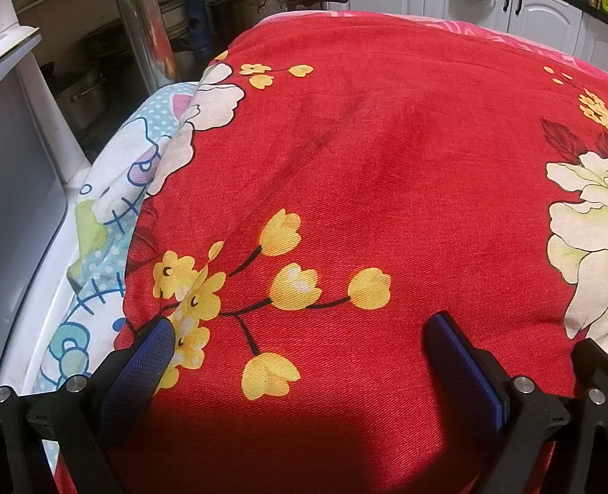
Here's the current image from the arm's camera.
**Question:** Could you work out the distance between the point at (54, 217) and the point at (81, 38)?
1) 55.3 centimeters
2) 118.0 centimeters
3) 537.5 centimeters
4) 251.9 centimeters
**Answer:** 1) 55.3 centimeters

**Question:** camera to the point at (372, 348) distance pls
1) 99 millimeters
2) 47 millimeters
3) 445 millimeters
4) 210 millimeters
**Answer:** 1) 99 millimeters

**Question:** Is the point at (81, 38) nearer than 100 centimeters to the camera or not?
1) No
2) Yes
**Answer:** 2) Yes

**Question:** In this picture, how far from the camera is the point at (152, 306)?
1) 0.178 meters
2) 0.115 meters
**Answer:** 2) 0.115 meters

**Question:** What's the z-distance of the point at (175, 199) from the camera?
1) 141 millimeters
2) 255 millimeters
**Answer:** 1) 141 millimeters

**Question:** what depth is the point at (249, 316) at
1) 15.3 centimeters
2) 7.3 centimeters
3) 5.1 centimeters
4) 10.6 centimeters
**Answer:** 4) 10.6 centimeters

